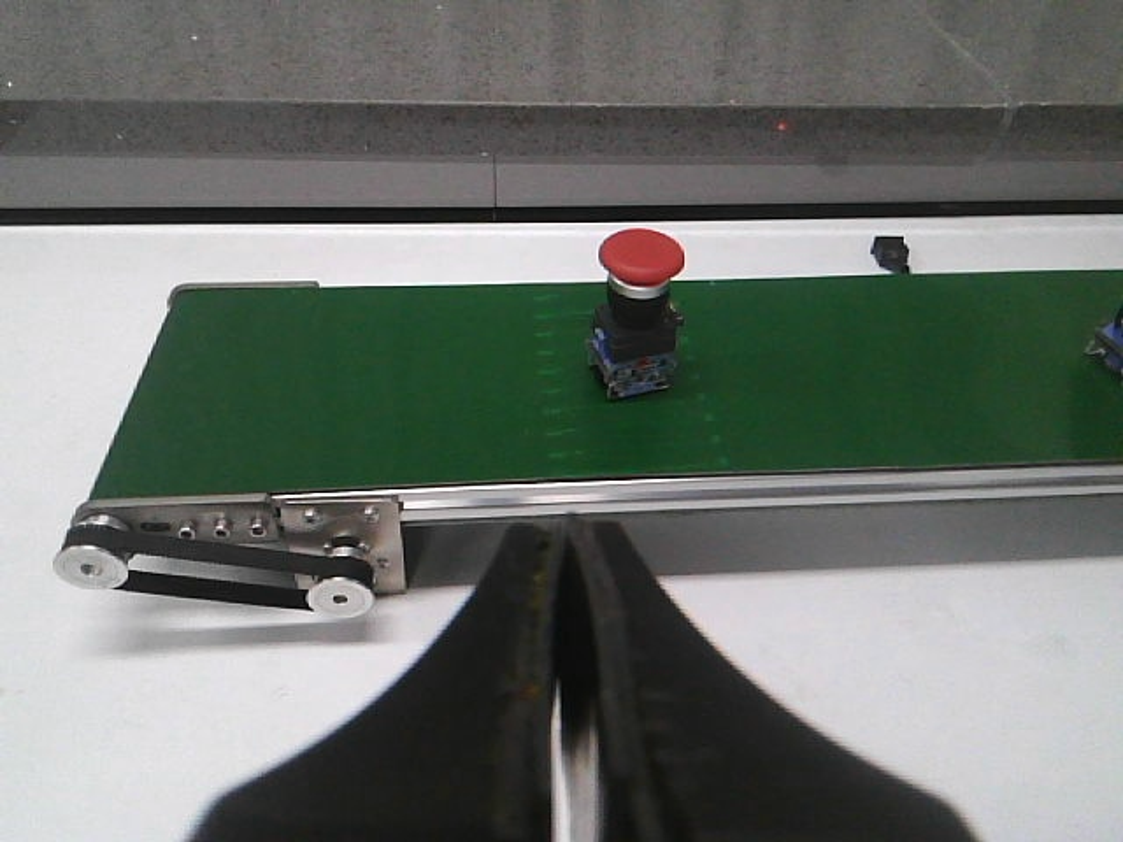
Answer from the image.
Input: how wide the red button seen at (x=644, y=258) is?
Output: 3.7 centimeters
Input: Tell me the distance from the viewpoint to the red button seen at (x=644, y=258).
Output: 37.4 centimeters
